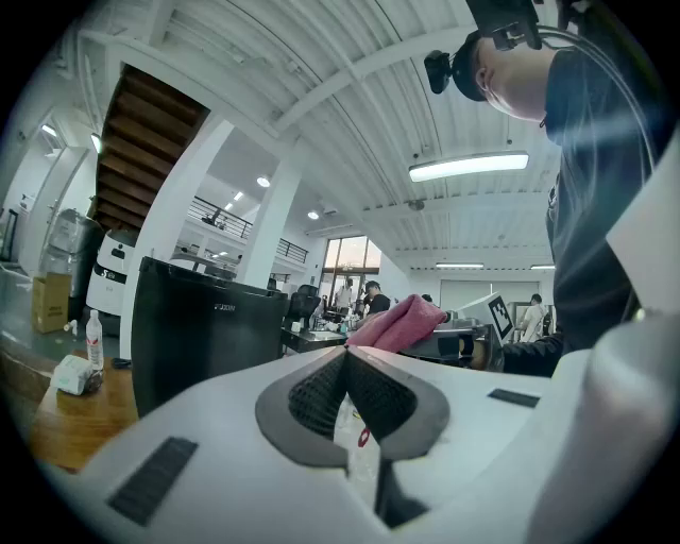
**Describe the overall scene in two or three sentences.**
This is a fisheye view of a bright indoor workspace with a white ceiling, white columns and a brown staircase at the upper left. A person in dark clothing stands close by on the right, near a bunched pink cloth, while other people are visible in the background. A large black panel-like object stands left of center, next to a wooden surface with a bottle on it.

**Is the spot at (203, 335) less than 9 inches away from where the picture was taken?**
No.

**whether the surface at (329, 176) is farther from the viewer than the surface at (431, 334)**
Yes.

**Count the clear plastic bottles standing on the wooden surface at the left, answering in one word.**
One

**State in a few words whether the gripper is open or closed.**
Closed, with its tips together

